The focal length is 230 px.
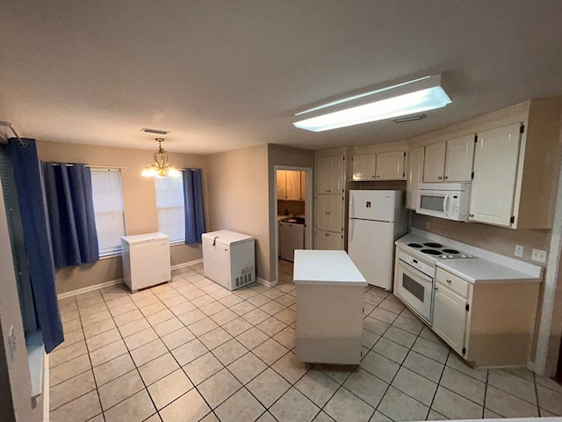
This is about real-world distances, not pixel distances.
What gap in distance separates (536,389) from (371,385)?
4.44 ft

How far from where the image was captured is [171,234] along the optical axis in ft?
15.1

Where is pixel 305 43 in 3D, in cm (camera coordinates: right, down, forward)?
(11, -79, 107)

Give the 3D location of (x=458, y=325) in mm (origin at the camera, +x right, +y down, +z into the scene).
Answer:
(1723, 1111, 2191)

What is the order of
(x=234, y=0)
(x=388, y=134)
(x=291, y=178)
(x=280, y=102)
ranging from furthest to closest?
1. (x=291, y=178)
2. (x=388, y=134)
3. (x=280, y=102)
4. (x=234, y=0)

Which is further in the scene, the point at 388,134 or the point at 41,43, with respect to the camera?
the point at 388,134

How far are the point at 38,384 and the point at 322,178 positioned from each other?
4.06 m

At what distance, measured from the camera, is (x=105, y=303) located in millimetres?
3320

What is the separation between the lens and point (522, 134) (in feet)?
6.18

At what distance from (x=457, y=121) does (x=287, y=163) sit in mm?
2290

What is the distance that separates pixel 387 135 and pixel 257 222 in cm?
237

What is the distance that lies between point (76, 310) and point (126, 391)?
6.43 feet

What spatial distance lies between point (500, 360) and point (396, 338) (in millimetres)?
861

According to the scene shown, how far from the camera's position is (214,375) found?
2061mm

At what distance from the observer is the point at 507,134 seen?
200 cm

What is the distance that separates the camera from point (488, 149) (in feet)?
7.11

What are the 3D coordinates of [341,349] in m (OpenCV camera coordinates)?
(0.55, 1.27, 2.08)

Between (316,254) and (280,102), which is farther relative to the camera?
(316,254)

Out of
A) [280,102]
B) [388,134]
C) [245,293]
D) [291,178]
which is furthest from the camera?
[291,178]

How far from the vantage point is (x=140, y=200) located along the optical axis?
4.12 metres

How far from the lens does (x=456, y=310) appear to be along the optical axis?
2.22 metres

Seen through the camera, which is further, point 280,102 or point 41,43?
point 280,102

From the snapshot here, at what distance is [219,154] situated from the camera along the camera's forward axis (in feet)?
15.0
